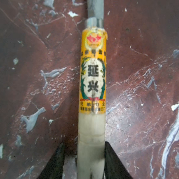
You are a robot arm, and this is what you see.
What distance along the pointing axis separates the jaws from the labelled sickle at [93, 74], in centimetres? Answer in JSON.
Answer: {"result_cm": 1.3}
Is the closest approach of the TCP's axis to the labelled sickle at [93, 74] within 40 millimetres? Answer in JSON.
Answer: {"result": false}
